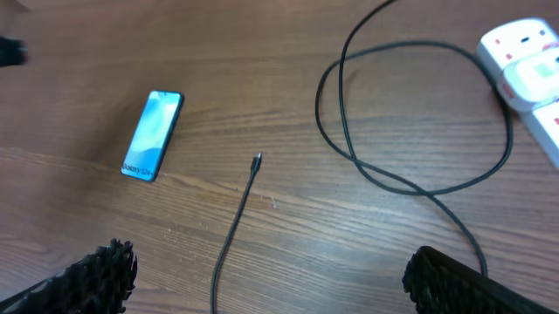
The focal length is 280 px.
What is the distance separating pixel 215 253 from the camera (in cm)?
39.2

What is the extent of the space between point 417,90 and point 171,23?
47.5cm

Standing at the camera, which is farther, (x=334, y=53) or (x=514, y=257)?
(x=334, y=53)

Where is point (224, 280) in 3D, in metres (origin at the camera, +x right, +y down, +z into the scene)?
(-0.071, 0.167, 0.378)

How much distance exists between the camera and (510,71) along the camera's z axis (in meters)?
0.29

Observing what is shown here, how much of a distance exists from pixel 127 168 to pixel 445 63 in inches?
19.85

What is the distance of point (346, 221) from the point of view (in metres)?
0.35

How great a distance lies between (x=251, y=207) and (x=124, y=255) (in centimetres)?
30.9

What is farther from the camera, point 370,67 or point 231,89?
point 231,89

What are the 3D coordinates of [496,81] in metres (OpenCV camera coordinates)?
(0.261, -0.088, 0.334)

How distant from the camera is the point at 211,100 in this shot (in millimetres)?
472

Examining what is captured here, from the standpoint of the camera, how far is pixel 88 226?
0.48 m

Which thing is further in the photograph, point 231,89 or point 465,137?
point 231,89

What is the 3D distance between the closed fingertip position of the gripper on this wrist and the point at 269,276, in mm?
290

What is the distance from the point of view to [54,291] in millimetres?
63

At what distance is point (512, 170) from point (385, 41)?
227mm

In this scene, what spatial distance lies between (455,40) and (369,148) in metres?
0.18

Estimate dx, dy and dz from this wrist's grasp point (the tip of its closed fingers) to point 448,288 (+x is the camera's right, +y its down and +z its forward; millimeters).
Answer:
(48, 2, -17)

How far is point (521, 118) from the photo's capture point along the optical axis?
0.32 metres

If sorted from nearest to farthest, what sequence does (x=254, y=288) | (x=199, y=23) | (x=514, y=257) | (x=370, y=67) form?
(x=514, y=257) < (x=254, y=288) < (x=370, y=67) < (x=199, y=23)

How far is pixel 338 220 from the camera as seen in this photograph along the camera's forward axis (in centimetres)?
35.2

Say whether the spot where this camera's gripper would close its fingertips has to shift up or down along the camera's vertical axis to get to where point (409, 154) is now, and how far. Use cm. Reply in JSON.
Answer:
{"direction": "up", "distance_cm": 3.6}

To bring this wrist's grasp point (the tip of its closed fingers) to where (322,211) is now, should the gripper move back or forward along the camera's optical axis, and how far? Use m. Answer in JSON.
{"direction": "forward", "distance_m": 0.266}

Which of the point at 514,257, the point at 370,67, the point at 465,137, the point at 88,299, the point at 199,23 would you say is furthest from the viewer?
the point at 199,23

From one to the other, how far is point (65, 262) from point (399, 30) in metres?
0.65

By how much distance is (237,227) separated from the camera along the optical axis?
1.288 feet

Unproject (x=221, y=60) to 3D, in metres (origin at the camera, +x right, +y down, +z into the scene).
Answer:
(-0.096, -0.165, 0.490)
